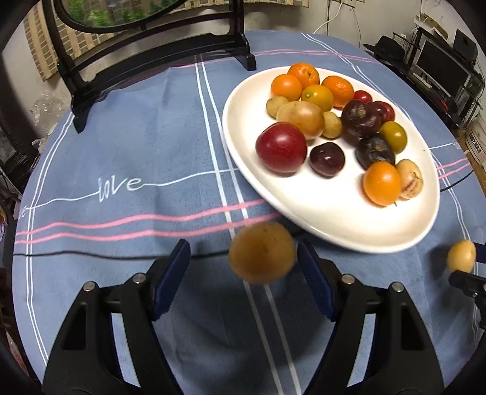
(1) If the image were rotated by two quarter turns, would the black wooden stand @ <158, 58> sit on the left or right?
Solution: right
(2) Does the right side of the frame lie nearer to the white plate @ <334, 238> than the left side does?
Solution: yes
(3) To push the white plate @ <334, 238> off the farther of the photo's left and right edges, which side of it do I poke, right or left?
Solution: right
